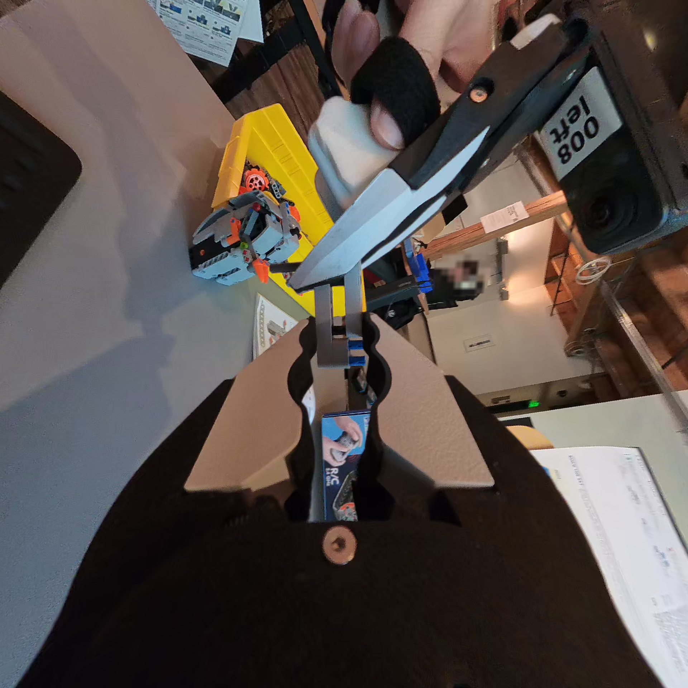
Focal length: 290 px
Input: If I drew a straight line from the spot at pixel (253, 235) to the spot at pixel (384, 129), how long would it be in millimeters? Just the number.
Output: 219
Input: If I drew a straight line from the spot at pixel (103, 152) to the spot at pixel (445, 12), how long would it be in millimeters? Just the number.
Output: 315
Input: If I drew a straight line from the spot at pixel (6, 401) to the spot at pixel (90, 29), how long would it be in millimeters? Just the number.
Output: 375
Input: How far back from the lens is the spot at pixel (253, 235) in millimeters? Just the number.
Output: 302
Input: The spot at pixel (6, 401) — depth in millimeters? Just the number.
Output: 175
